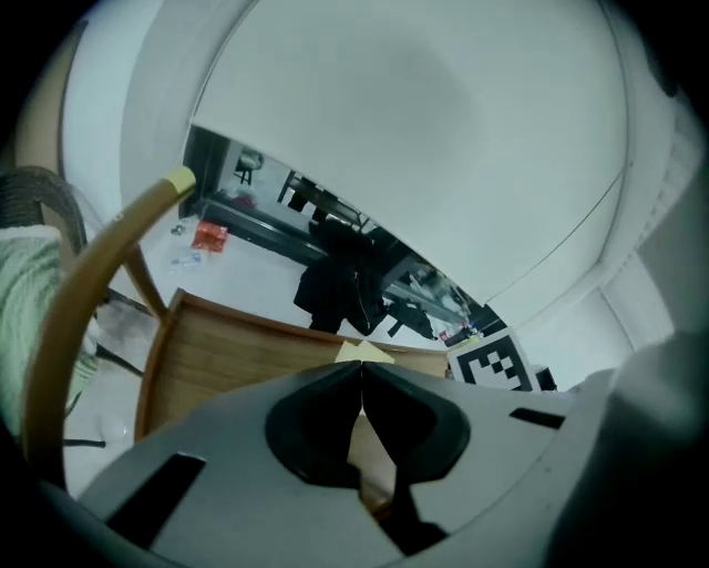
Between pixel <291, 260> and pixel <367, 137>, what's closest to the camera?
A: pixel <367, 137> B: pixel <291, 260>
A
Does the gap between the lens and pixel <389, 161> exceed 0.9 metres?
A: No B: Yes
A
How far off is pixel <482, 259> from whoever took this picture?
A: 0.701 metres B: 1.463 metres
A
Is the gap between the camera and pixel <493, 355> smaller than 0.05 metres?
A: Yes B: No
B
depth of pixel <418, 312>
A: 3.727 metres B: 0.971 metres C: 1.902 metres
B
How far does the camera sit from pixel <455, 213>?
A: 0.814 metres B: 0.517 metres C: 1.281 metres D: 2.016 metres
B
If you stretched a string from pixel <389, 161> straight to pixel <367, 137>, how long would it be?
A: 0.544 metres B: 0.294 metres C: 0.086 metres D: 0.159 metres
C
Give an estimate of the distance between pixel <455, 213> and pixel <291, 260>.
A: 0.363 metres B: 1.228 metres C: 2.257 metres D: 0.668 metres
D
